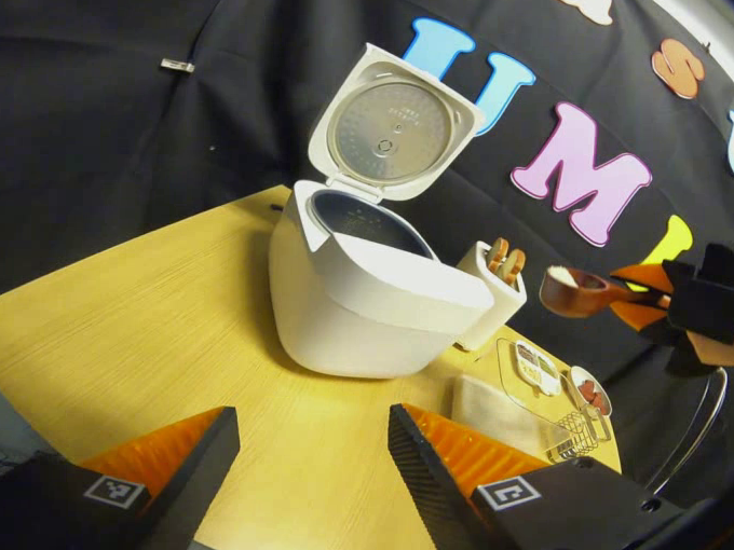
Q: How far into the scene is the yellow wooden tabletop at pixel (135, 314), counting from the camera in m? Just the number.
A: 0.326
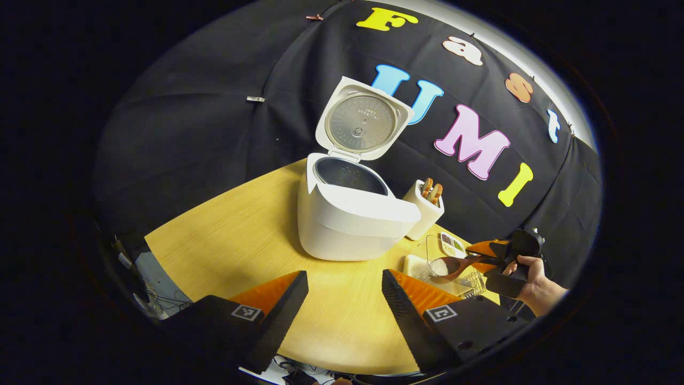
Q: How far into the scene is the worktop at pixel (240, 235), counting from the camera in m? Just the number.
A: 0.324
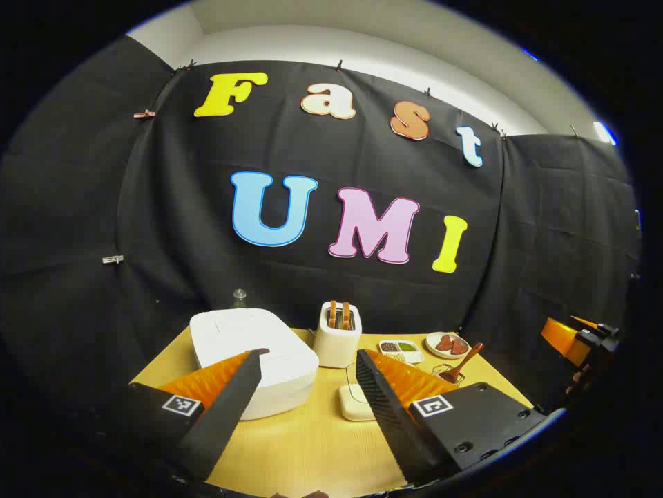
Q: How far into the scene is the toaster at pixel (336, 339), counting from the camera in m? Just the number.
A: 0.565
